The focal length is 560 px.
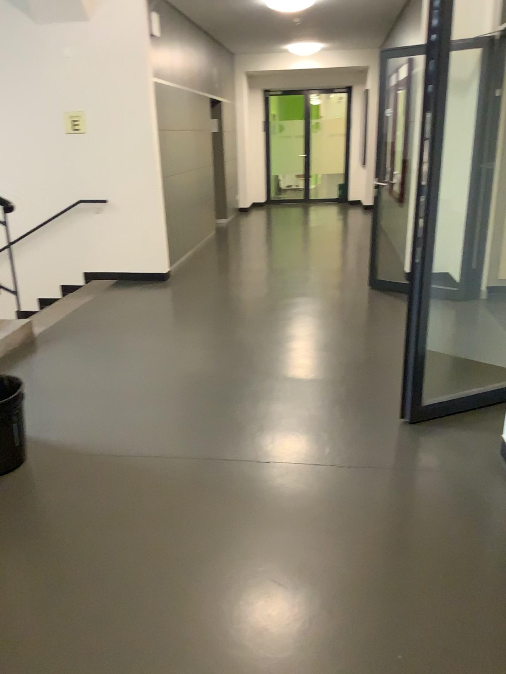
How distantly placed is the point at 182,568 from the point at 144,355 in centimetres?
224

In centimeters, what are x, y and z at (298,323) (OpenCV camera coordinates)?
(38, -5, 469)

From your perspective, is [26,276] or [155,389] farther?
[26,276]

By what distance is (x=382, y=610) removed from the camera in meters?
1.86

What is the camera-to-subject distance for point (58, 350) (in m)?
4.27

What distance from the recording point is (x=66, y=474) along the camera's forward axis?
2.67 metres

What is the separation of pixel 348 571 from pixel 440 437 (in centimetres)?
112

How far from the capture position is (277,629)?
70.9 inches

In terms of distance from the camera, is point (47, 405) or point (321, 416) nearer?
point (321, 416)

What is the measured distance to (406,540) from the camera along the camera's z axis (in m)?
2.18

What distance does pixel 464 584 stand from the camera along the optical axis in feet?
6.44

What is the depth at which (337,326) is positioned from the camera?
4.60m

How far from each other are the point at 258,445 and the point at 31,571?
3.97 feet

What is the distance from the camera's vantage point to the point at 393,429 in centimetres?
301

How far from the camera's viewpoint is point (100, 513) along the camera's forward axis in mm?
2381

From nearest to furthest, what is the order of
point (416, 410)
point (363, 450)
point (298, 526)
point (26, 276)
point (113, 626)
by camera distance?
1. point (113, 626)
2. point (298, 526)
3. point (363, 450)
4. point (416, 410)
5. point (26, 276)

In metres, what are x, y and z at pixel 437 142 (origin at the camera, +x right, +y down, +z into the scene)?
(0.84, -0.85, 2.55)

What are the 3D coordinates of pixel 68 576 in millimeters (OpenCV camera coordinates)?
(-666, 898, 2037)

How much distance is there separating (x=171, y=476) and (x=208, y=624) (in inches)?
34.7

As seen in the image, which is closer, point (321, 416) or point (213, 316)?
point (321, 416)

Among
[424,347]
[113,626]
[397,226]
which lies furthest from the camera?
[397,226]

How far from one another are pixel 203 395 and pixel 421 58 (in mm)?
2155

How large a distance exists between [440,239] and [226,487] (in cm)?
209
